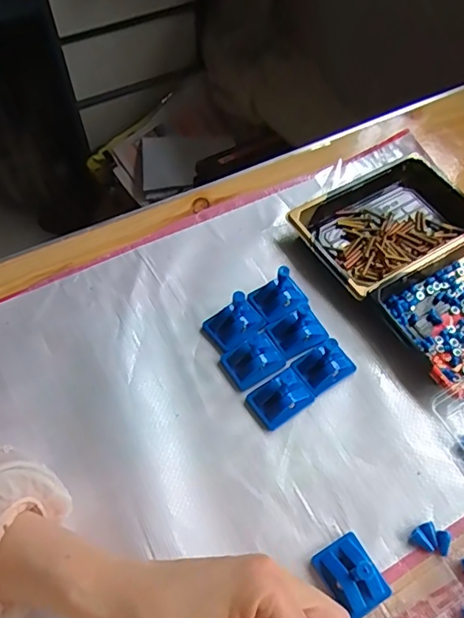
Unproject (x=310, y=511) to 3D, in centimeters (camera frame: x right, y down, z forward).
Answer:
(5.5, 14.2, 34.9)

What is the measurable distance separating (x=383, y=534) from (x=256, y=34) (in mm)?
1151

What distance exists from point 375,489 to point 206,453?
0.407ft

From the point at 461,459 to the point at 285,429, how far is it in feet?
0.44

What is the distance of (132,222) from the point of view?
18.91 inches

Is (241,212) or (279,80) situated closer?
(241,212)

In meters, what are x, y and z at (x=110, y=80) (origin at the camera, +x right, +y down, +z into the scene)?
(-0.285, -0.535, 1.196)

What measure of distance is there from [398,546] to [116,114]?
112.0 centimetres

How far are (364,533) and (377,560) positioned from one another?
0.058ft

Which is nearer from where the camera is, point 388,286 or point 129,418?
point 129,418

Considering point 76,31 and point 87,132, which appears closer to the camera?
point 76,31

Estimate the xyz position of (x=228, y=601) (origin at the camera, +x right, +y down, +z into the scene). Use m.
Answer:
(-0.002, 0.143, 0.244)

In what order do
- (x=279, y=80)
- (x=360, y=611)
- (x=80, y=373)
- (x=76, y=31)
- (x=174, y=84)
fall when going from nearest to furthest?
1. (x=360, y=611)
2. (x=80, y=373)
3. (x=76, y=31)
4. (x=174, y=84)
5. (x=279, y=80)

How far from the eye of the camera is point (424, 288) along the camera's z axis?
1.459 feet

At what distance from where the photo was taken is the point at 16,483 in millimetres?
293

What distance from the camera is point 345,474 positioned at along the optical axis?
1.190 feet

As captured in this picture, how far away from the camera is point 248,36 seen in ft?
3.82

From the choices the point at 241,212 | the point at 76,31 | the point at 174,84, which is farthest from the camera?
the point at 174,84

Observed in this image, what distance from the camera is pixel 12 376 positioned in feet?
1.30

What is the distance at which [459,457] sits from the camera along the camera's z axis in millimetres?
375

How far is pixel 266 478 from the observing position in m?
0.36

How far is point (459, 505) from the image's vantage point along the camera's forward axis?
0.35m
